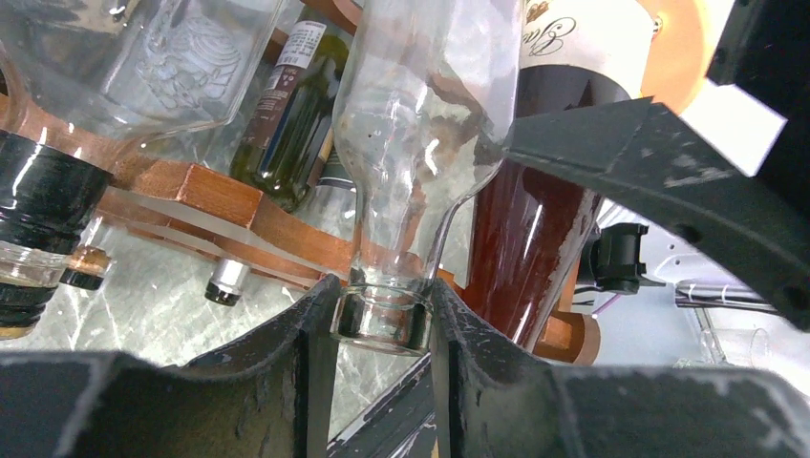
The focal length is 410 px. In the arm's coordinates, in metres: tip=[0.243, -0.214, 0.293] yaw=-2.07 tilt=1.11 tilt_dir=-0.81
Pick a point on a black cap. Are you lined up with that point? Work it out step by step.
Black cap: at (218, 296)
Spot straight below the gripper: (387, 279)
Gap right in the picture ≈ -0.022 m
Gap up in the picture ≈ -0.011 m
Picture right, in the arm's axes = (cos(yaw), sin(yaw)) = (cos(-2.07), sin(-2.07)) = (-0.479, -0.878)
Picture up, in the arm's axes = (-sin(yaw), cos(yaw)) = (0.878, -0.479)
Move = gap right × picture right + gap up × picture up = -0.022 × (-0.479, -0.878) + (-0.011) × (0.878, -0.479) = (0.001, 0.025) m
New position = tip + move = (0.243, -0.214) + (0.001, 0.025) = (0.244, -0.189) m
Length of the move = √(0.001² + 0.025²) = 0.025 m
Lined up (within 0.02 m)? 0.025 ≥ 0.02, so no
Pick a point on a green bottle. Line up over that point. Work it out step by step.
Green bottle: at (277, 164)
Spot straight below the gripper: (387, 279)
Gap right in the picture ≈ 0.013 m, ignoring height (the point only appears left of the landing spot because of the viewpoint)
Gap up in the picture ≈ 0.101 m
Picture right, in the arm's axes = (cos(yaw), sin(yaw)) = (cos(-2.07), sin(-2.07)) = (-0.479, -0.878)
Picture up, in the arm's axes = (-sin(yaw), cos(yaw)) = (0.878, -0.479)
Move = gap right × picture right + gap up × picture up = 0.013 × (-0.479, -0.878) + 0.101 × (0.878, -0.479) = (0.082, -0.060) m
New position = tip + move = (0.243, -0.214) + (0.082, -0.060) = (0.325, -0.274) m
Length of the move = √(0.082² + (-0.060)²) = 0.102 m
Lined up to begin with (within 0.02 m)? 0.102 ≥ 0.02, so no
